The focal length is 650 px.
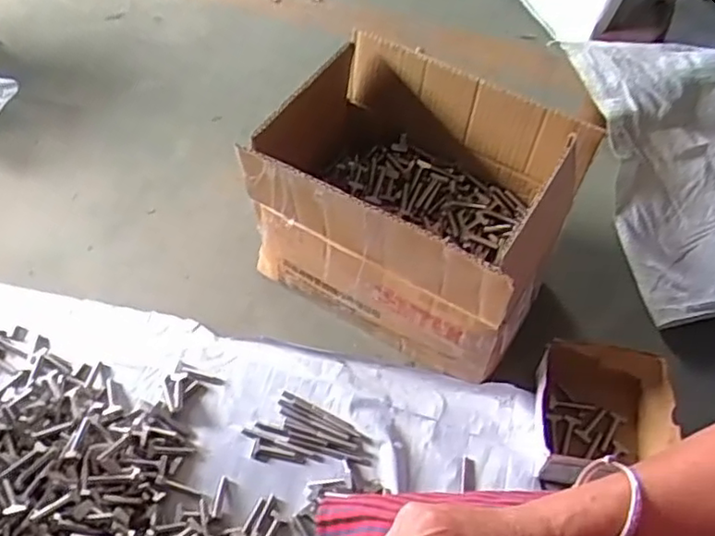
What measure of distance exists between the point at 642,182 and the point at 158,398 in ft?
2.46

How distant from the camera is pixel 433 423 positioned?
80.6cm

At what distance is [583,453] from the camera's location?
79.1 centimetres

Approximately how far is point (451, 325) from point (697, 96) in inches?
23.92

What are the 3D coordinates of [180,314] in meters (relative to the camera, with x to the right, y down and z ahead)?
(-0.253, 0.067, 0.931)

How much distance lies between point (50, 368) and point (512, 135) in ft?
2.18

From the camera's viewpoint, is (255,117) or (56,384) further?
(255,117)

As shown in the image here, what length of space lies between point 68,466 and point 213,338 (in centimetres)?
23.5

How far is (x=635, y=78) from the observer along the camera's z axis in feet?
3.27

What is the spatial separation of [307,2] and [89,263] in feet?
2.21

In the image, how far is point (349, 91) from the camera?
883 mm

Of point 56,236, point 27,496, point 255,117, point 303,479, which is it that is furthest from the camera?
point 255,117

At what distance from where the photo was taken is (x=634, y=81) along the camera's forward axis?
99.5cm

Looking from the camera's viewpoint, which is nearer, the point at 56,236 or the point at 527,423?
the point at 527,423

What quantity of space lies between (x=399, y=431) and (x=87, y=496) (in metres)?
0.36

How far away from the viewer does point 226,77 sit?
120.8 cm

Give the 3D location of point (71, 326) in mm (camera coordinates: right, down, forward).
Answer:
(-393, 81, 893)

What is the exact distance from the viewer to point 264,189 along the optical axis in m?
0.76

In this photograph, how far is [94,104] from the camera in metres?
1.16

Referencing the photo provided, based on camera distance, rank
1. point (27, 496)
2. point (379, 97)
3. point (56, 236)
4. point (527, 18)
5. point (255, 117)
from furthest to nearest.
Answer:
point (527, 18) → point (255, 117) → point (56, 236) → point (379, 97) → point (27, 496)

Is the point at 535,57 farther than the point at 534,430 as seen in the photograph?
Yes

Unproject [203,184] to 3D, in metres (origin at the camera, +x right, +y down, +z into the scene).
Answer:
(-0.245, -0.133, 1.035)

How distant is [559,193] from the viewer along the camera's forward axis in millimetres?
707
